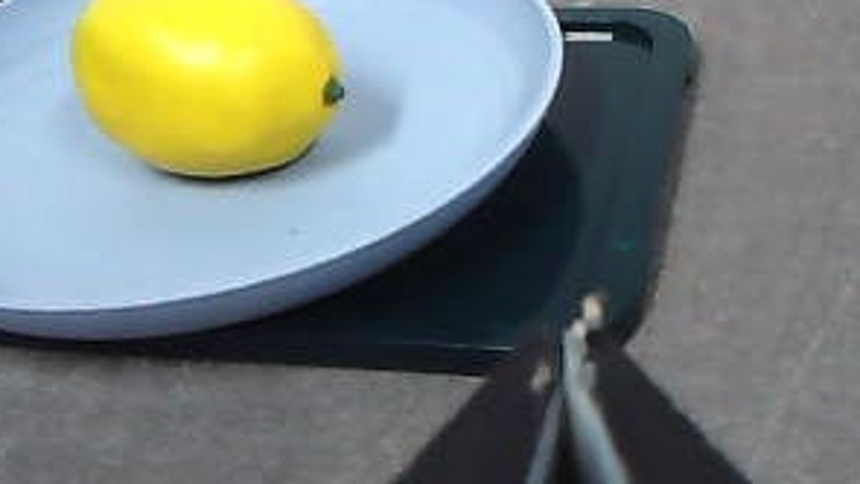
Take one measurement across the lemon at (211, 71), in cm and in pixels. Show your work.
Real span ≈ 7.1 cm
Edge pixels: (74, 71), (339, 71)
Span in the image = 339 − 74 = 265 px
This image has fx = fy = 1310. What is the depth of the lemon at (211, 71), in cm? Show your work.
Depth = focal length × real span ÷ span in the image = 1310 × 7.1 ÷ 265 = 35.1 cm
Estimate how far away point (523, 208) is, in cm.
35.0
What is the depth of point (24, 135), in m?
0.392
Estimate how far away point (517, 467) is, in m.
0.098
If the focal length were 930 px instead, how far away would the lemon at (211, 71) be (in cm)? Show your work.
Depth = focal length × real span ÷ span in the image = 930 × 7.1 ÷ 265 = 24.9 cm
